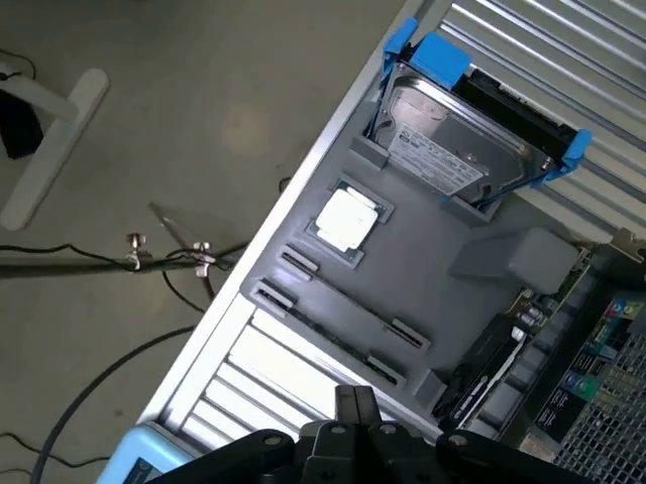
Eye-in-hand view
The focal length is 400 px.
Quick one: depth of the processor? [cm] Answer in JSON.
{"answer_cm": 33.5}

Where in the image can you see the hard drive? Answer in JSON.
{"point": [454, 141]}

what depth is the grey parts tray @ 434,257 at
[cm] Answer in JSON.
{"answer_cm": 34.5}

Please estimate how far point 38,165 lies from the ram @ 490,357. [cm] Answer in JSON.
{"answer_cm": 144.6}

